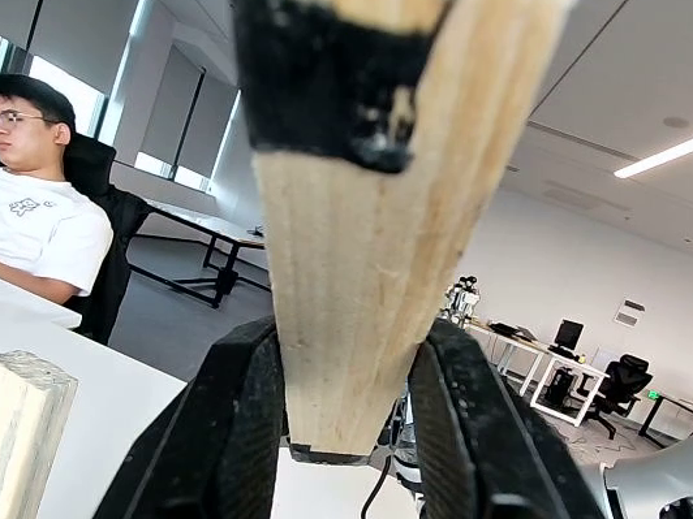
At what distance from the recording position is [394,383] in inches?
3.36

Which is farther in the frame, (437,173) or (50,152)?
(50,152)

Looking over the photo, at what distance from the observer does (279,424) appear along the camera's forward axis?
3.13 inches

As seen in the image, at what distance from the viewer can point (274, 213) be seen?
0.188 ft

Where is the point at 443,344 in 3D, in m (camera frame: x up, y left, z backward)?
(-0.016, -0.018, -0.072)

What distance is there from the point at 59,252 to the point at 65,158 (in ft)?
1.060

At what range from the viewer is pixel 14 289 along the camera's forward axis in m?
0.793

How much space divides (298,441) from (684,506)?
289 millimetres

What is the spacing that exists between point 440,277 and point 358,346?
0.022 m

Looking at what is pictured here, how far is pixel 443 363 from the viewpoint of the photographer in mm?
67

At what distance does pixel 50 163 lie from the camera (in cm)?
105.5

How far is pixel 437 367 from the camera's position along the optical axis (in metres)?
0.067

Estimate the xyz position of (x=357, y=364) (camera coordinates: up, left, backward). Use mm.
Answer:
(-22, -2, -79)

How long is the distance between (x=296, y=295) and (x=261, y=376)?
0.017 m

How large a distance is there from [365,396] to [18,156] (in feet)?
4.146

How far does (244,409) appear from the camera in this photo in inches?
2.36

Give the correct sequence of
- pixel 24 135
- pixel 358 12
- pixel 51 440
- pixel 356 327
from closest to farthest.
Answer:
pixel 358 12
pixel 356 327
pixel 51 440
pixel 24 135

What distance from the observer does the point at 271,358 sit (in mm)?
76

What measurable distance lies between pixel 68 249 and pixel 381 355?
1.163 meters

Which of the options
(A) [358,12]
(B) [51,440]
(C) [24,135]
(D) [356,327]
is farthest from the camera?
(C) [24,135]

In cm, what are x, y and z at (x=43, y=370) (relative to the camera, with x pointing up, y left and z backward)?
(-5.1, 14.1, -17.6)

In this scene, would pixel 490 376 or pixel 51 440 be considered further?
pixel 51 440

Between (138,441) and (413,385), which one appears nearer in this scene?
(138,441)
